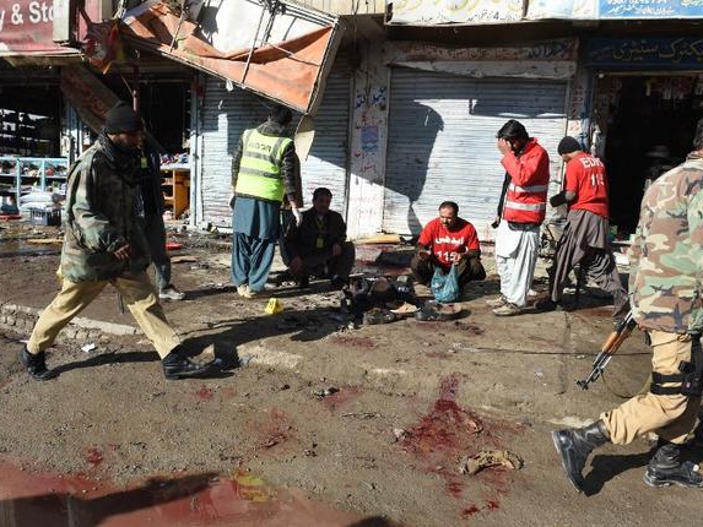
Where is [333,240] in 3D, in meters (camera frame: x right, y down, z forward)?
(-0.19, -0.24, 6.76)

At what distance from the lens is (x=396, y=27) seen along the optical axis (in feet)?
28.3

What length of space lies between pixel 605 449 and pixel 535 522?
3.03ft

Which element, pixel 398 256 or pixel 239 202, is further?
pixel 398 256

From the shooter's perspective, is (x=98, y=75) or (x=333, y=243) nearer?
(x=333, y=243)

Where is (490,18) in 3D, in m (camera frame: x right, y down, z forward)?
(1.65, -2.92, 7.60)

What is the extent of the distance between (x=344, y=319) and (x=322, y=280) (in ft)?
5.42

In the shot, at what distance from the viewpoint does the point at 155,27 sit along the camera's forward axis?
888 cm

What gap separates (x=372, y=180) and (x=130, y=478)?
6.75 m

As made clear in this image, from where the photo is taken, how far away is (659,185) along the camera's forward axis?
3.09 meters

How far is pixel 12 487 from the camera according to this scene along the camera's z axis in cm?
324

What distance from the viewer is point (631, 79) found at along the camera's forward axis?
8633mm

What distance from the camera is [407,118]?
30.2ft

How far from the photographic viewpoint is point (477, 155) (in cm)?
889

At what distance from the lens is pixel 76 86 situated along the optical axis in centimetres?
1110

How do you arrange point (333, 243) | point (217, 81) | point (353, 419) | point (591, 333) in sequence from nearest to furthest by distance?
point (353, 419)
point (591, 333)
point (333, 243)
point (217, 81)

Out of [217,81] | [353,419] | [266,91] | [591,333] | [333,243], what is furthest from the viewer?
[217,81]

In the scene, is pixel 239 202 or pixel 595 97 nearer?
pixel 239 202

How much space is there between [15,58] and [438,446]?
385 inches

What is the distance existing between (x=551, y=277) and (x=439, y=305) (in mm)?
1135

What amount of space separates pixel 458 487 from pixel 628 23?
646cm

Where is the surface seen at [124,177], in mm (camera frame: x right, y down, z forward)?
(-1526, -582, 4341)

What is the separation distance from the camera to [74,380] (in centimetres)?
449
